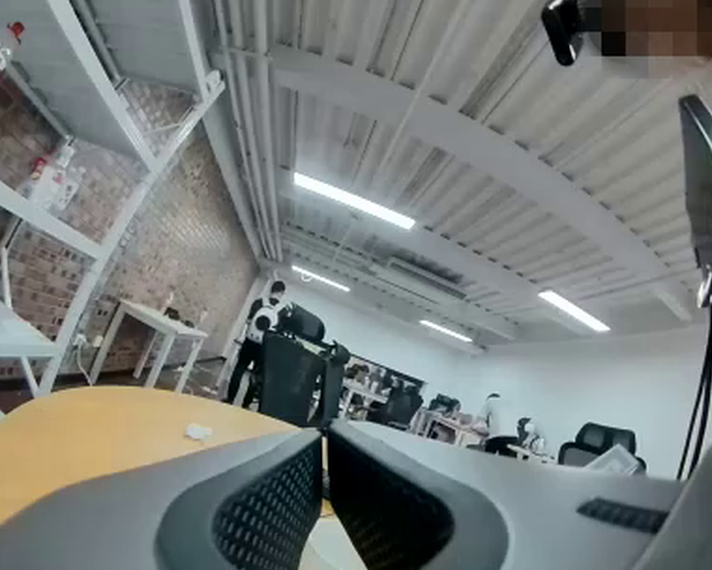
**Question:** What's farther from the viewpoint: the spot at pixel (x=216, y=175) or the spot at pixel (x=250, y=210)?
**Answer:** The spot at pixel (x=250, y=210).

**Question:** Say the depth of the spot at pixel (x=103, y=347). Round it.
**Answer:** ~1.6 m.

**Question:** Tell me how far it is between the spot at pixel (x=250, y=210) and the spot at pixel (x=103, y=347). Round it.
**Answer:** ~2.5 m.

**Question:** From the camera's point of view, is the spot at pixel (x=506, y=92) or the spot at pixel (x=229, y=147) farther away?
**Answer:** The spot at pixel (x=229, y=147).

**Question:** Give me the range from the camera to the spot at pixel (x=446, y=392). Round it.
**Answer:** ~4.3 m.

**Question:** Taking 7 m as the threshold, is the spot at pixel (x=411, y=293) beyond it from the camera?
**Answer:** No.

